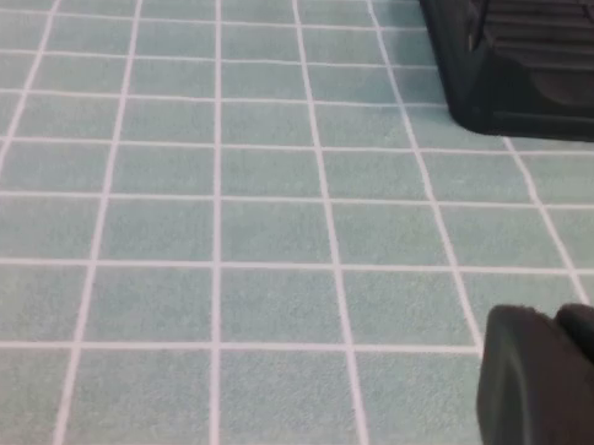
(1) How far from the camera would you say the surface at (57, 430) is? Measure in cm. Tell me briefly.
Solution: The distance between the lens and the surface at (57, 430) is 25.4 cm.
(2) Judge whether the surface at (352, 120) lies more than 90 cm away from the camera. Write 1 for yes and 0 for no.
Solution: 0
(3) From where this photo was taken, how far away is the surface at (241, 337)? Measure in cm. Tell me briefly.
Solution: The surface at (241, 337) appears at a camera distance of 28.9 cm.
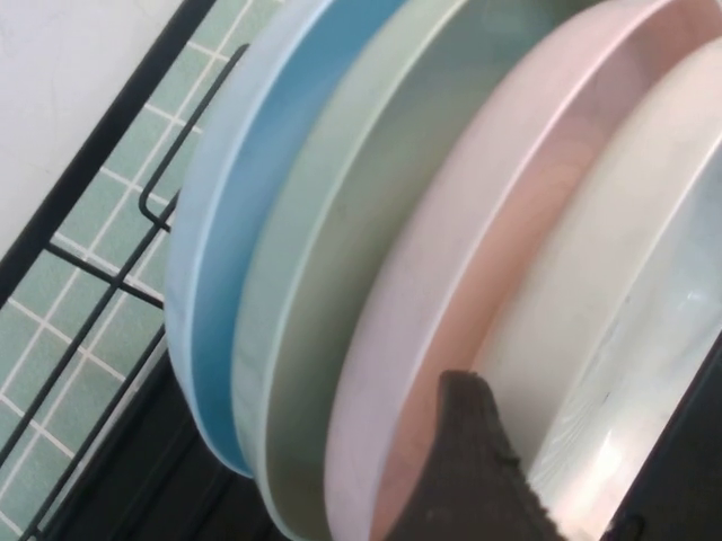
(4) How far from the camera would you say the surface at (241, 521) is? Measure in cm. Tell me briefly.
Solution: The distance between the lens and the surface at (241, 521) is 33.1 cm.
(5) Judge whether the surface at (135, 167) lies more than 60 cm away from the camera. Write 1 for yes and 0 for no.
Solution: 0
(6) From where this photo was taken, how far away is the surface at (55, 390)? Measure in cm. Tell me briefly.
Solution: The surface at (55, 390) appears at a camera distance of 40.8 cm.
